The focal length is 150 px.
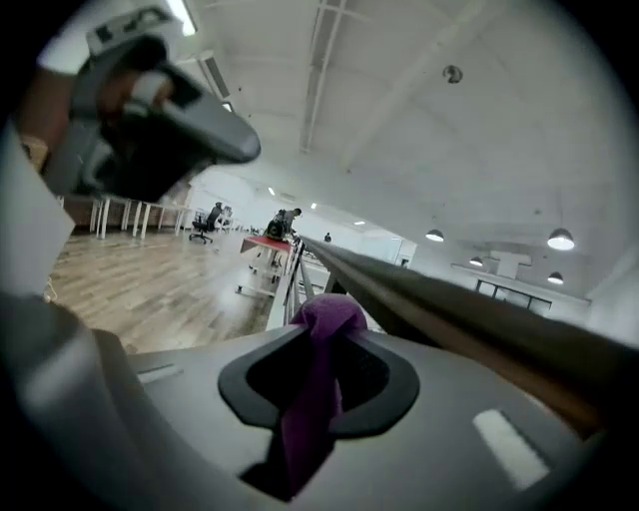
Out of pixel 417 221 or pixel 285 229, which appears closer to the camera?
pixel 285 229

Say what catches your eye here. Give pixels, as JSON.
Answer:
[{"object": "cloth", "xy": [315, 395]}, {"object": "handrail", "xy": [450, 308]}]

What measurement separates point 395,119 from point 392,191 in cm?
268.1

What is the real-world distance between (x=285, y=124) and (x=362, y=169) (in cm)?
253.0

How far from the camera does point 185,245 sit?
2794 millimetres

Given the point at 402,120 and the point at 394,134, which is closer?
the point at 402,120

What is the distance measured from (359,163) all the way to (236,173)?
3.799 metres

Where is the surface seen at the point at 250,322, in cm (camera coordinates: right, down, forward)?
(-74.4, 73.8, 137.6)

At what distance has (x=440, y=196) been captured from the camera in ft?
12.002

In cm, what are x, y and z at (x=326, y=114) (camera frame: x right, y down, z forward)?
(9.5, -278.8, 242.3)

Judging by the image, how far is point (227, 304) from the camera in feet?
4.957

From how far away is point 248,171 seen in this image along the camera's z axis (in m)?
4.056

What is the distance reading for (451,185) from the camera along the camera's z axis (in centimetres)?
301.2

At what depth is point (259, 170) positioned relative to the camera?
13.396 ft

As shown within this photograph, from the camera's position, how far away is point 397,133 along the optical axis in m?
2.400

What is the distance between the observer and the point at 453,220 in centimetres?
437.5

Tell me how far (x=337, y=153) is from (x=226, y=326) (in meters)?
4.465

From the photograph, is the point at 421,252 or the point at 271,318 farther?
the point at 421,252
